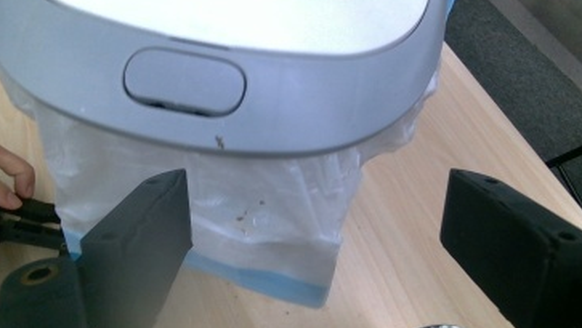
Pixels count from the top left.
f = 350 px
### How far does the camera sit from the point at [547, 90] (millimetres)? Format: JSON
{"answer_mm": 1313}

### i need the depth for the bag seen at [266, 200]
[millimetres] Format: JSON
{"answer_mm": 137}

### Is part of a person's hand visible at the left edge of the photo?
Yes, some fingers of a person's hand are visible at the left edge.

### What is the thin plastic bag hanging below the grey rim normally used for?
Holding rubbish or other items

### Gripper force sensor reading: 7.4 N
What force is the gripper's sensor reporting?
The gripper's force sensor is reporting 7.4 N.

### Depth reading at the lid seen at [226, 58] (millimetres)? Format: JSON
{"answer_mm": 122}

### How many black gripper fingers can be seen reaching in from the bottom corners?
Two

